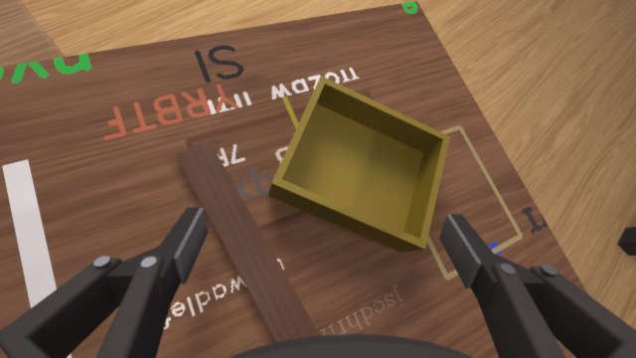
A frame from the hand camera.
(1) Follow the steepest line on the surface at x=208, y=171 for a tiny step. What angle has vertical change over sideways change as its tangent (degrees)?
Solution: 0
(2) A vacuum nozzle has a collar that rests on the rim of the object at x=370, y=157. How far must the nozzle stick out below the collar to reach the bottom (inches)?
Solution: 0.8
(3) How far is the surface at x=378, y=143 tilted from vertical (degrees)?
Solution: 90
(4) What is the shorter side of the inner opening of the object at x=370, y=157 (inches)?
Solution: 2.4
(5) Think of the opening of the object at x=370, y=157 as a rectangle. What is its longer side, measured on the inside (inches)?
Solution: 2.9
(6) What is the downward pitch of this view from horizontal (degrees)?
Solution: 68
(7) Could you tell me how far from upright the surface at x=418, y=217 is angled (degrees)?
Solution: 0
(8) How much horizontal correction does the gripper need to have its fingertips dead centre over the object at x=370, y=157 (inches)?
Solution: 1.7
